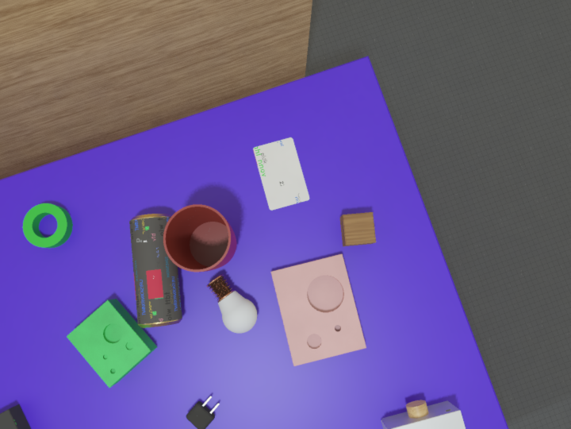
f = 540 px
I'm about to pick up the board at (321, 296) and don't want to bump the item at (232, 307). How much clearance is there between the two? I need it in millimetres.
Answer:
29
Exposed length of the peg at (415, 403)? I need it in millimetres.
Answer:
13
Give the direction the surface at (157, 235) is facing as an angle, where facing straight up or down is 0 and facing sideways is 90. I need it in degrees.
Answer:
25
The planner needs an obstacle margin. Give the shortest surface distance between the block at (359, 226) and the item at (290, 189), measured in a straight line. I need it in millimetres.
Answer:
46
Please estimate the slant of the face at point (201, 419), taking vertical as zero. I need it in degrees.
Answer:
90
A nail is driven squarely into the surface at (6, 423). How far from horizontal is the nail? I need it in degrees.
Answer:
90
